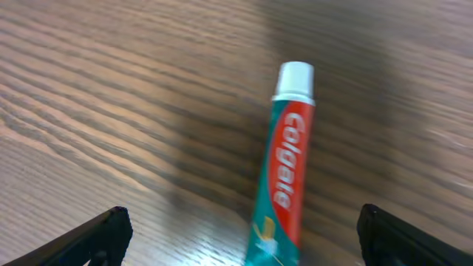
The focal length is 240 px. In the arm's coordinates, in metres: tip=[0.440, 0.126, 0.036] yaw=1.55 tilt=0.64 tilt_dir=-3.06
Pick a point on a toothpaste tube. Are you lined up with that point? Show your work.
Toothpaste tube: pixel (273, 246)
Spot straight below the gripper: (242, 205)
Gap right in the image ≈ 0.016 m
Gap up in the image ≈ -0.018 m
Image right, in the arm's axes = (cos(yaw), sin(yaw)) = (cos(1.55), sin(1.55)) = (0.021, 1.000)
Image up, in the arm's axes = (-sin(yaw), cos(yaw)) = (-1.000, 0.021)
Move = gap right * image right + gap up * image up = 0.016 * (0.021, 1.000) + (-0.018) * (-1.000, 0.021) = (0.018, 0.016) m
Target = tip + move = (0.440, 0.126) + (0.018, 0.016) = (0.458, 0.142) m
Distance to move = sqrt(0.018^2 + 0.016^2) = 0.024 m
Lined up (within 0.02 m)? 0.024 >= 0.02, so no
